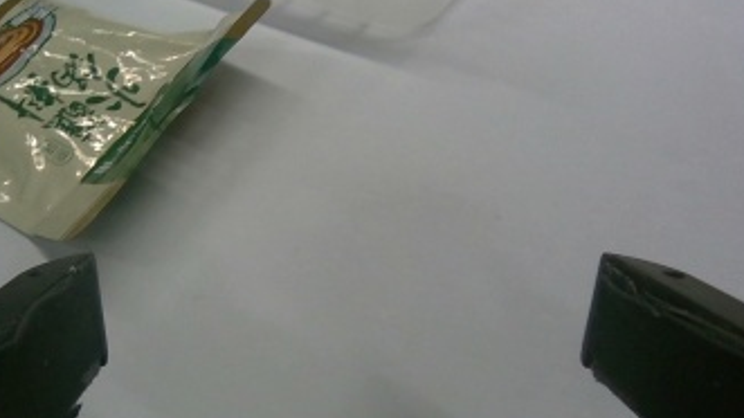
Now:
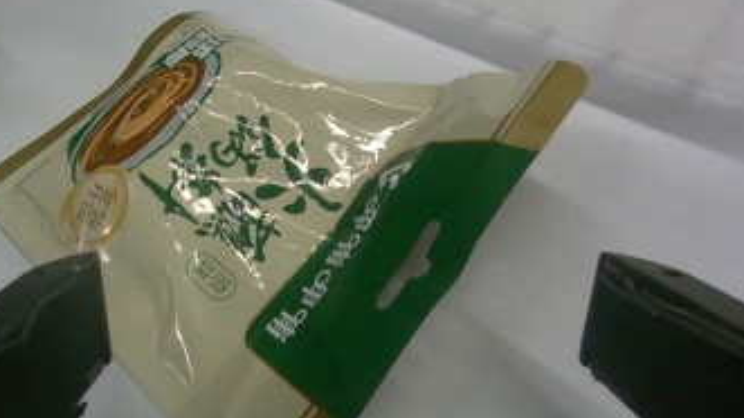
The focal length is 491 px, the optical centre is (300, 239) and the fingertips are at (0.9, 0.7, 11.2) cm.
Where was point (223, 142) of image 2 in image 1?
[61, 71]
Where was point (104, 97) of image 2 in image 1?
out of view
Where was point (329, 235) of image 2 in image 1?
[135, 120]
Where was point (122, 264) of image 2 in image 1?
out of view
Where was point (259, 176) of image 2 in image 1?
[88, 90]
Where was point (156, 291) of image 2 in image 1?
[14, 166]
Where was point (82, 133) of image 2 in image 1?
out of view
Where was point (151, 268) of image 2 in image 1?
[9, 153]
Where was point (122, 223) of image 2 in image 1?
out of view
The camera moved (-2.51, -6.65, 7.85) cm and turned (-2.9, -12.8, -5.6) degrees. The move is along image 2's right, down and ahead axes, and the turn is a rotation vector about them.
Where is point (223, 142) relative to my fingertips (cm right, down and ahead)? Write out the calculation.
In image 1: (61, 71)
Lens distortion: small
Without the rotation = (61, 71) rotated by (2.9, 12.8, 5.6) degrees = (199, 40)
Shift in y = 40 - 142 = -102 px
Pixels from centre = 40 - 239 = -199 px
Depth = (focal length × move down - pixels from centre × move ahead) / shift = (491 × (-6.65) - (-199) × 7.85) / (-102) = (-3265.15 - (-1562.15)) / (-102) = -1703 / (-102) = 16.7 cm
Right of the camera = (x - centre x) × depth / focal length = (223 - 300) × 16.7 / 491 = -2.6 cm
Down from the camera = (y - centre y) × depth / focal length = (142 - 239) × 16.7 / 491 = -3.3 cm
From the fingertips = (right, down, depth) - fingertips = (-2.6, -3.3, 16.7) - (0.9, 0.7, 11.2) = (-3.5, -4.0, 5.5) cm
Is that point where the fingertips would close? no
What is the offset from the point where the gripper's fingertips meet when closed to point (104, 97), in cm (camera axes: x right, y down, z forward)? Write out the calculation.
In image 1: out of view, so can't triangulate
Estimated depth ≈ 21.0 cm
Right of the camera = (x - centre x) × depth / focal length = (104 - 300) × 21.0 / 491 = -8.4 cm
Down from the camera = (y - centre y) × depth / focal length = (97 - 239) × 21.0 / 491 = -6.1 cm
From the fingertips = (right, down, depth) - fingertips = (-8.4, -6.1, 21.0) - (0.9, 0.7, 11.2) = (-9.3, -6.8, 9.8) cm
Is that point where the fingertips would close? no
